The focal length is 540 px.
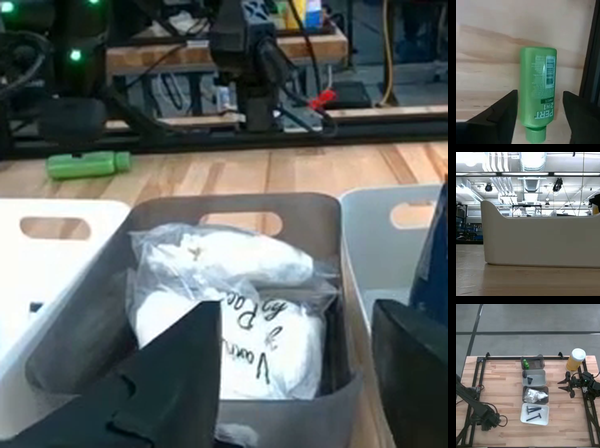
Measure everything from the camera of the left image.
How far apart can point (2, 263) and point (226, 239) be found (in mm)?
194

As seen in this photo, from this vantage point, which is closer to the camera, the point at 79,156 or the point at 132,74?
the point at 79,156

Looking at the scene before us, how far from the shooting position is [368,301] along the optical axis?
377 mm

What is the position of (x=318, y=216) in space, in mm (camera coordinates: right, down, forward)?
(61, -5, 350)

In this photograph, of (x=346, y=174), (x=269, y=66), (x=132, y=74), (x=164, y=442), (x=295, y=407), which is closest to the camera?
(x=164, y=442)

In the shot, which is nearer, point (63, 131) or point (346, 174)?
point (63, 131)

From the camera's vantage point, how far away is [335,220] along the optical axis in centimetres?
34.2

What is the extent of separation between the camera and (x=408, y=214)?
1.210 ft

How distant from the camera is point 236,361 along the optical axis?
0.812ft

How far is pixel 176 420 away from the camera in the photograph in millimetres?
69

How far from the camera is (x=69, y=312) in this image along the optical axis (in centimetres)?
28.3

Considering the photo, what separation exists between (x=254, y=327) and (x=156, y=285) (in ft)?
0.187

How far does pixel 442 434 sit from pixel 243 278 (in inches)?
8.42

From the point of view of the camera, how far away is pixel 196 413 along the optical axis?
8.0 centimetres

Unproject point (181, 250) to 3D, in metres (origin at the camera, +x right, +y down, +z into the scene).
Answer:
(-0.023, 0.014, 0.303)

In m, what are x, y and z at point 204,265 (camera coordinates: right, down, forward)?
(-0.010, 0.022, 0.291)

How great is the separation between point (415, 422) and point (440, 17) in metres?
4.378

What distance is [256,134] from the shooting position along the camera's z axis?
73.2 cm

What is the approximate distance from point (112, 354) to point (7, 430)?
8.5cm

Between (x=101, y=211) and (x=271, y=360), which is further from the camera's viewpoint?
(x=101, y=211)

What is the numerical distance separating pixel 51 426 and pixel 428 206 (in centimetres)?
34.9

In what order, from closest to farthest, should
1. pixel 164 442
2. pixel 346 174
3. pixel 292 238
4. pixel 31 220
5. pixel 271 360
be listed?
pixel 164 442
pixel 271 360
pixel 292 238
pixel 31 220
pixel 346 174

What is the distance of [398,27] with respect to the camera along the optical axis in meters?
4.019
